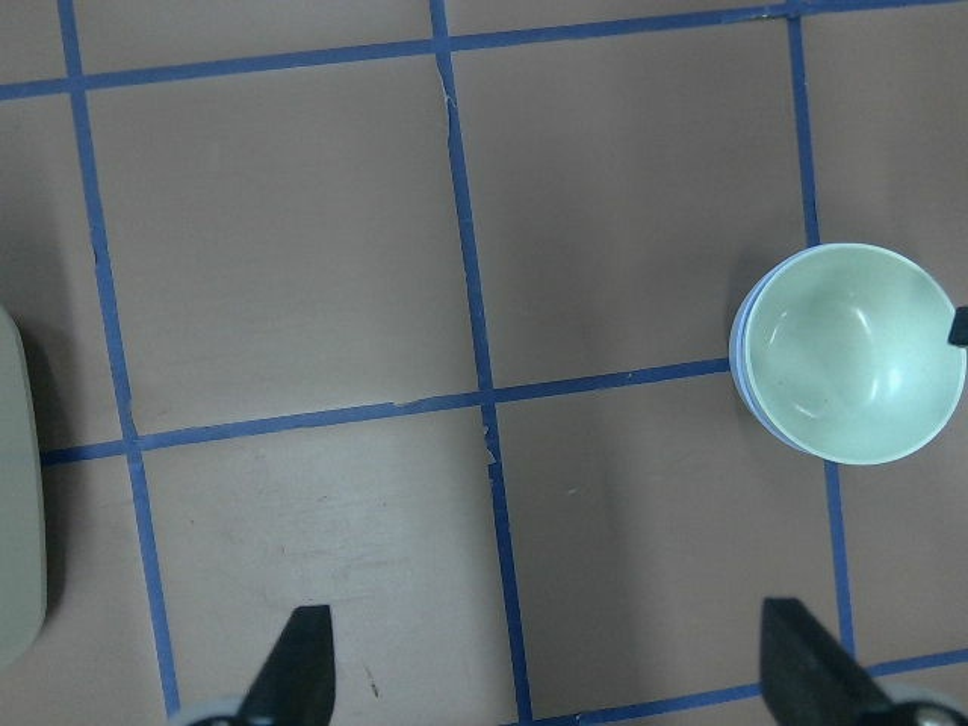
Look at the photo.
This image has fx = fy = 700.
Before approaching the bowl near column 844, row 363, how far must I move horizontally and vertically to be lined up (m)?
right 0.234 / up 0.024
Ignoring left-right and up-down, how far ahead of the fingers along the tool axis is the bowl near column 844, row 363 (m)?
0.327
